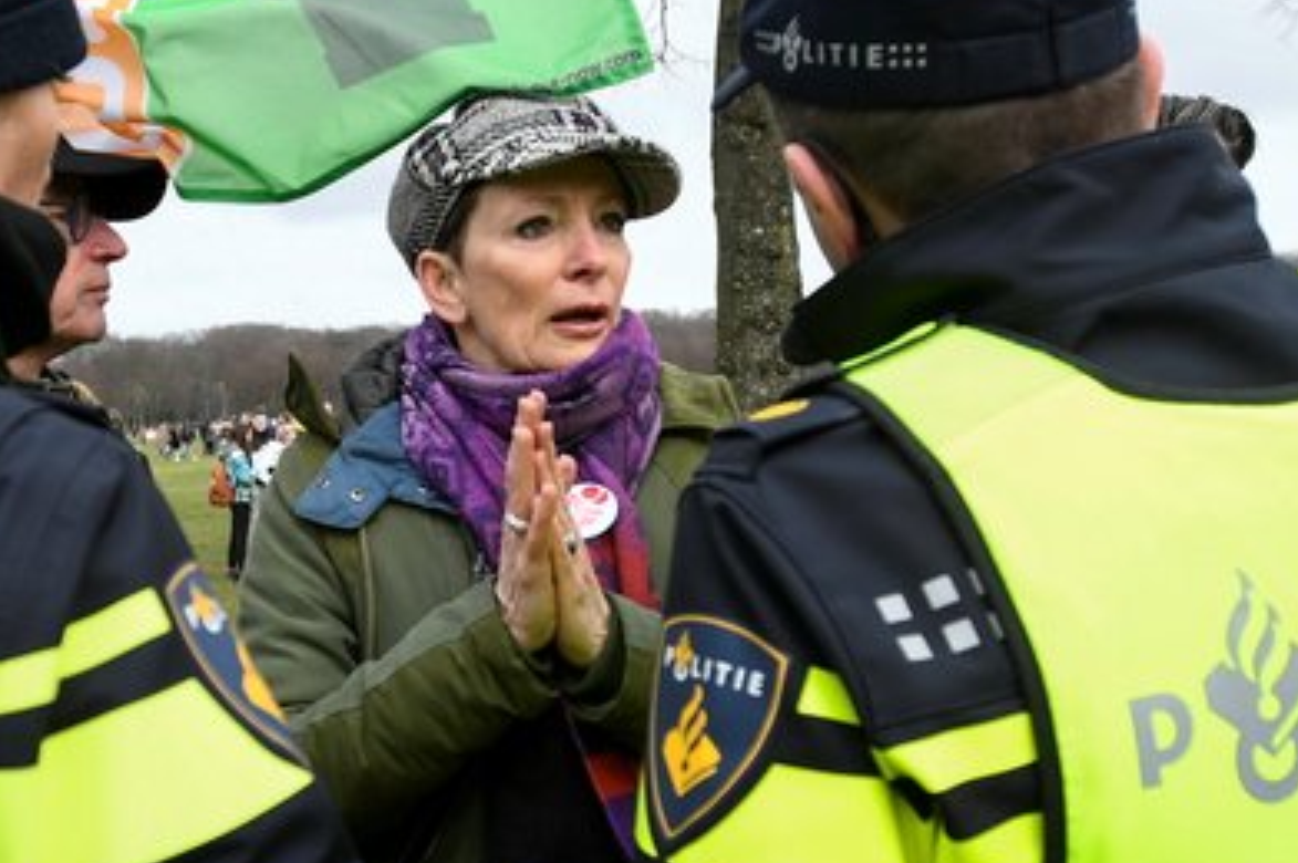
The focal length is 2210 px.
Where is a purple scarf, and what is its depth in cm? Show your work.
Location: (492, 399)
Edge pixels: (400, 426), (655, 413)
Size in pixels = √((655 − 400)² + (426 − 413)²) = 255 px
True size ≈ 21.7 cm
Depth = focal length × true size / size in pixels = 2210 × 21.7 / 255 = 188.1 cm
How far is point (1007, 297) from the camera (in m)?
1.27
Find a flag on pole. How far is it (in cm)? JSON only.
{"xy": [290, 4], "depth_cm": 261.6}
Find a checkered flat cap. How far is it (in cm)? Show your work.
Location: (516, 154)
Edge pixels: (390, 184), (668, 151)
Size in pixels = √((668 − 390)² + (184 − 151)²) = 280 px
True size ≈ 24.5 cm
Depth = focal length × true size / size in pixels = 2210 × 24.5 / 280 = 193.4 cm
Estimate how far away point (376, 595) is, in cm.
184.7
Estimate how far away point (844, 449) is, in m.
1.24
